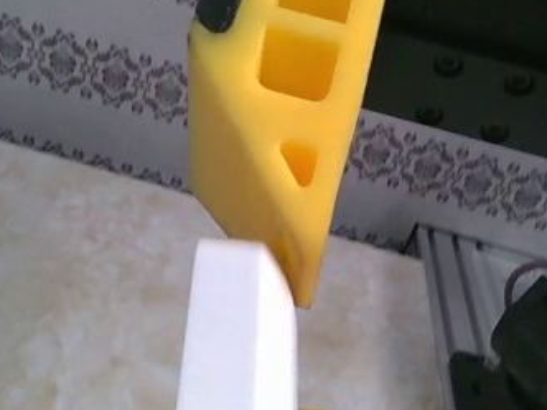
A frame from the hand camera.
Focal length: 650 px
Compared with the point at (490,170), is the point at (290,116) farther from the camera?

No.

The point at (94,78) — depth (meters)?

0.711 m.

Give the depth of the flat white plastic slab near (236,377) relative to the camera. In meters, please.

0.069 m.

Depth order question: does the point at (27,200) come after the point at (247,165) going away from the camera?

Yes.

